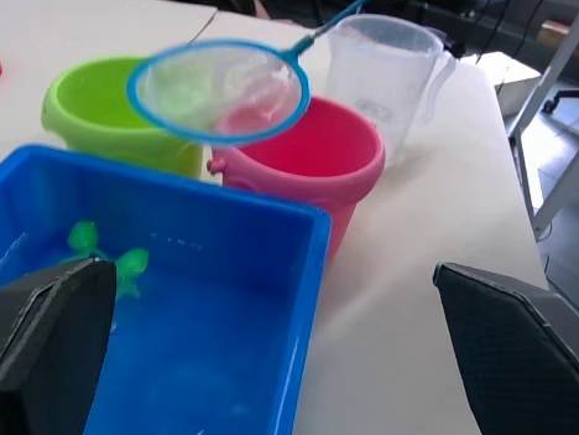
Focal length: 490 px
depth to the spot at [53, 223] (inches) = 12
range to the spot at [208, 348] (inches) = 11
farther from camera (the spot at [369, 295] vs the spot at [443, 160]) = spot at [443, 160]
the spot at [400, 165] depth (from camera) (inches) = 20
